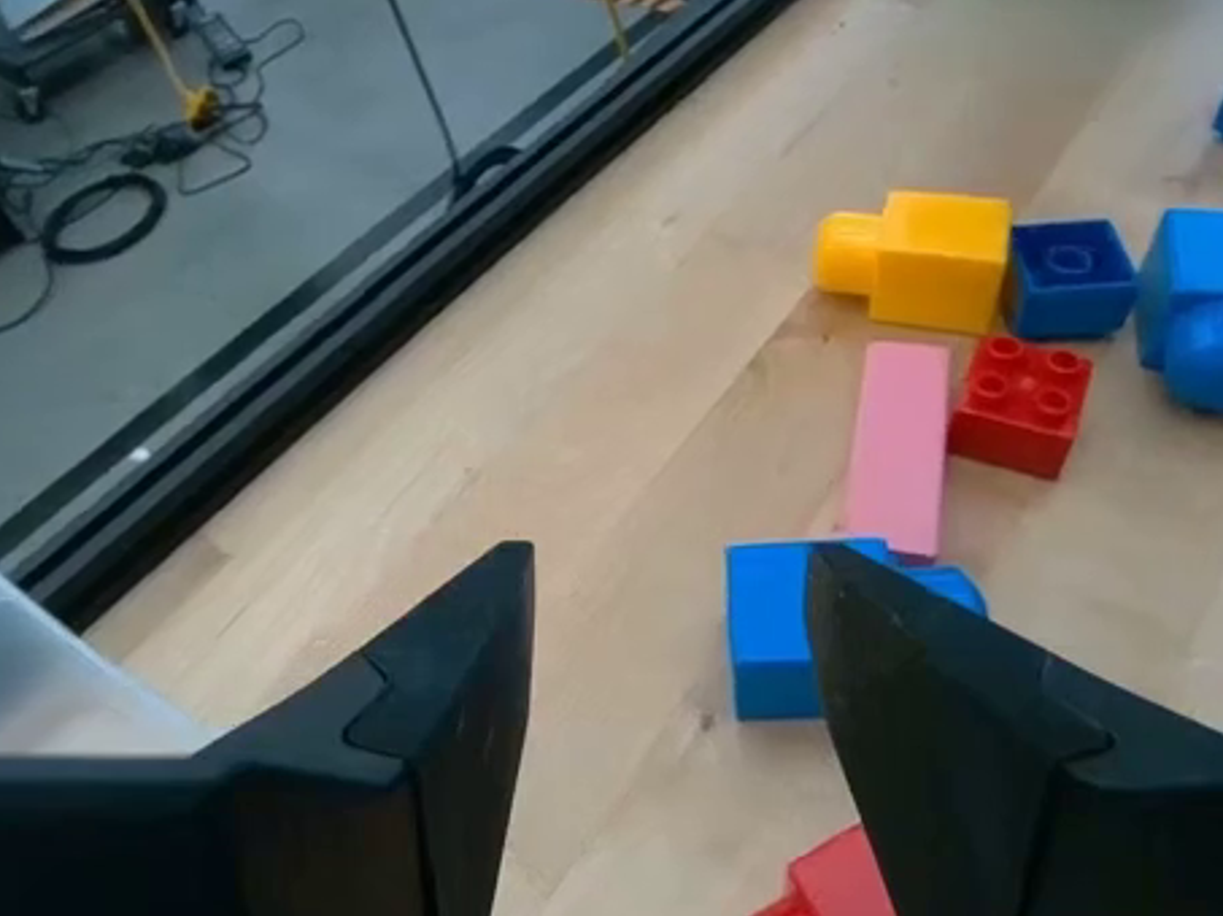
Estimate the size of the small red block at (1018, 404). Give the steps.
Actual span ≈ 3.5 cm
Opposite edges: (1003, 465), (1034, 347)
Span in pixels = √((1034 − 1003)² + (465 − 347)²) = 122 px
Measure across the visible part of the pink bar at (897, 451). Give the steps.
Actual span ≈ 2.3 cm
Opposite edges: (854, 449), (943, 455)
Span in pixels = √((943 − 854)² + (455 − 449)²) = 89 px
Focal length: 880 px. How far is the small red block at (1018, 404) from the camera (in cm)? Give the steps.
Distance = focal length × actual span / span in pixels = 880 × 3.5 / 122 = 25.2 cm
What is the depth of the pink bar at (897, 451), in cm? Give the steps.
Distance = focal length × actual span / span in pixels = 880 × 2.3 / 89 = 22.7 cm
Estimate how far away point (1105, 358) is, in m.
0.27
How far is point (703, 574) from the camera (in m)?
0.24
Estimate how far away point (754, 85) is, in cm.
39.8
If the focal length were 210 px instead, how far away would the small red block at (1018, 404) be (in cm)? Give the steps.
Distance = focal length × actual span / span in pixels = 210 × 3.5 / 122 = 6.0 cm
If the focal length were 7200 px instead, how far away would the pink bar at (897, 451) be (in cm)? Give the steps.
Distance = focal length × actual span / span in pixels = 7200 × 2.3 / 89 = 186.1 cm
